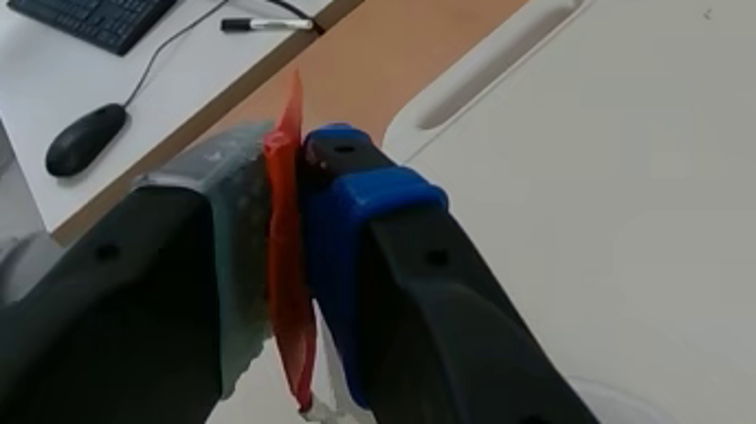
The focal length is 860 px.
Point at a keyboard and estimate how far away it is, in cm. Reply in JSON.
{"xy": [108, 9], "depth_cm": 115.9}
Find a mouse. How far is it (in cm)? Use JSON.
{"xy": [93, 130], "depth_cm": 95.0}
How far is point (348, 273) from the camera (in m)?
0.105
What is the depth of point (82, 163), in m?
0.938
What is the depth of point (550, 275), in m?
0.324
